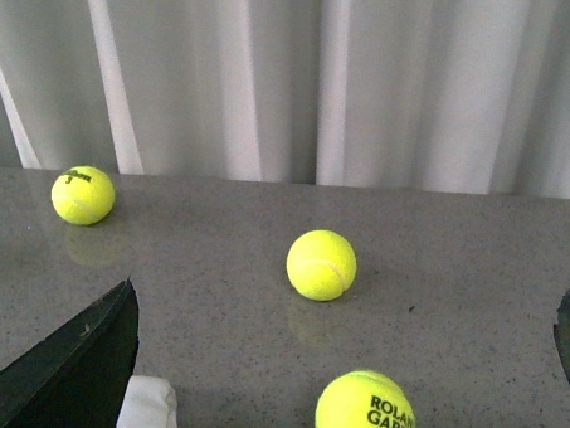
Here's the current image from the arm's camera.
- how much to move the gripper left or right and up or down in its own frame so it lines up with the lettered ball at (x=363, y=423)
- Right 33 mm and down 221 mm.
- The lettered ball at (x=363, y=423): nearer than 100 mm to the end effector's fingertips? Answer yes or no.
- No.
